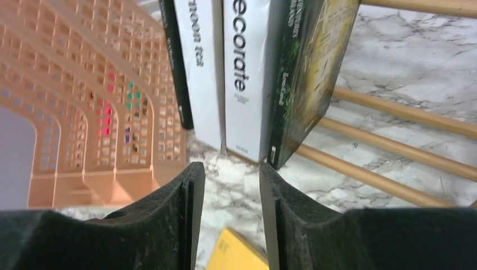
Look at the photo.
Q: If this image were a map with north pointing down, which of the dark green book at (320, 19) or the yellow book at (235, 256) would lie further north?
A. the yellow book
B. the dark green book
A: A. the yellow book
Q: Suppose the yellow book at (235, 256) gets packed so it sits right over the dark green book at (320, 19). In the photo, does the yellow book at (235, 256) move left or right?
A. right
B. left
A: A. right
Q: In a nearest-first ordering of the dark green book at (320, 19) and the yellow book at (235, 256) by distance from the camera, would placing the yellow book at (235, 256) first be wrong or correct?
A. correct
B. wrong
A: B. wrong
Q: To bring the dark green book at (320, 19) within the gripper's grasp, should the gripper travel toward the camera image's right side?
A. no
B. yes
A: B. yes
